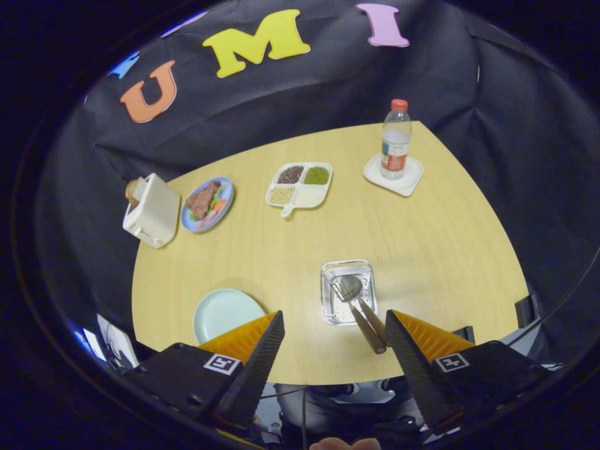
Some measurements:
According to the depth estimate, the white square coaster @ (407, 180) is 410 mm from the camera.
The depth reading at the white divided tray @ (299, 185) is 487 mm.
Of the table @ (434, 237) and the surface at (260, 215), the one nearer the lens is the table @ (434, 237).
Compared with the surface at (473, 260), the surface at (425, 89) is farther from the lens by 228 mm.
